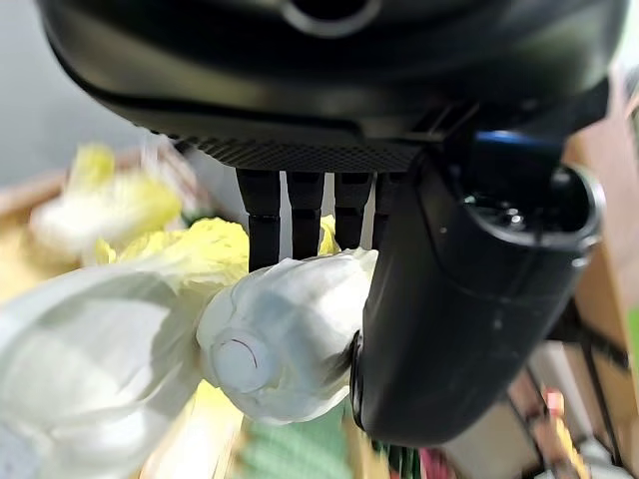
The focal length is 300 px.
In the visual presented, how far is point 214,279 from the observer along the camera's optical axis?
0.143m

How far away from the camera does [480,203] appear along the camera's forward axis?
46 mm

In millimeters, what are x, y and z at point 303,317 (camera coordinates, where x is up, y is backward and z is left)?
(-21, -96, 10)

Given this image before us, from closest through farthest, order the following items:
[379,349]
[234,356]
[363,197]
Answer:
[379,349] → [234,356] → [363,197]

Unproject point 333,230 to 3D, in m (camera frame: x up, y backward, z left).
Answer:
(0.013, -0.177, 0.001)

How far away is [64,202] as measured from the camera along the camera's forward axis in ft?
1.229

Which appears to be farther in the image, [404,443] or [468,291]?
[404,443]

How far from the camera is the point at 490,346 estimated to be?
5.2 centimetres

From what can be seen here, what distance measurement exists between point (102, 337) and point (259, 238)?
0.228 feet

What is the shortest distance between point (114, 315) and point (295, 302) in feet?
0.257

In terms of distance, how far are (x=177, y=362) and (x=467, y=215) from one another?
126 millimetres

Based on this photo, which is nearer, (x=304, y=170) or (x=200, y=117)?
(x=200, y=117)

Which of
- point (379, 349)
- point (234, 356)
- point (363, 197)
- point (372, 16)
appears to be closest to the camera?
point (372, 16)

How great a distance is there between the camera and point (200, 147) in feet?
0.254

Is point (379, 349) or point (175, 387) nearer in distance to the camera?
point (379, 349)

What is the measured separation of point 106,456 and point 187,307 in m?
0.056

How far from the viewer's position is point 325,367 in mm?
97

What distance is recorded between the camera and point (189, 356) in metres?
0.126

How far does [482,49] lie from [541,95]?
0.040 ft

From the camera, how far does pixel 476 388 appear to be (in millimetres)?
59

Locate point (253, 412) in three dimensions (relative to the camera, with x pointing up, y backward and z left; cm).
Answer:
(-5.9, -11.2, 3.0)

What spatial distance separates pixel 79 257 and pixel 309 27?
473 mm

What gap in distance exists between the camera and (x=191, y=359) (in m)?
0.127
